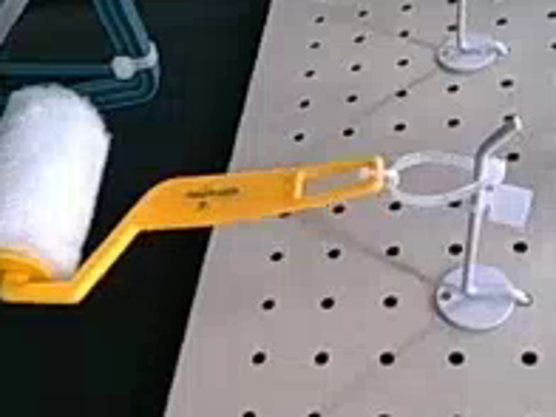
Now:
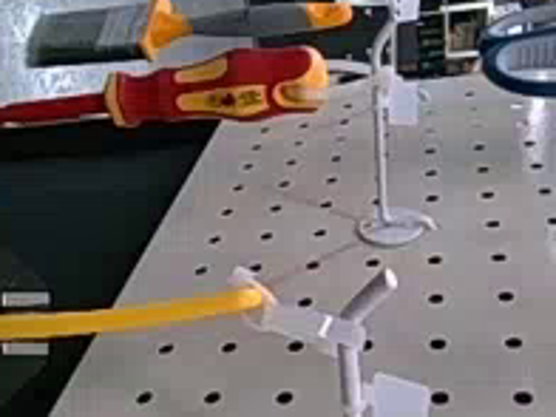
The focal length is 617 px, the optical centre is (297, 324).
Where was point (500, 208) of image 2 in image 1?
out of view
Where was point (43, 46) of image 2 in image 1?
out of view
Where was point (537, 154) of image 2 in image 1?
out of view
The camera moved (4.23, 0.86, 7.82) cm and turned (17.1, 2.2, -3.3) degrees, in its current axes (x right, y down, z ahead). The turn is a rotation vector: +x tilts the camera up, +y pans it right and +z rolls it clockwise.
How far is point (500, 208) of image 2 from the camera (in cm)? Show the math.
Match in image 1: out of view, so can't triangulate
Estimated depth ~ 31.2 cm
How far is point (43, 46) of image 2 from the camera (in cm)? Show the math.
Match in image 1: out of view, so can't triangulate
Estimated depth ~ 43.2 cm
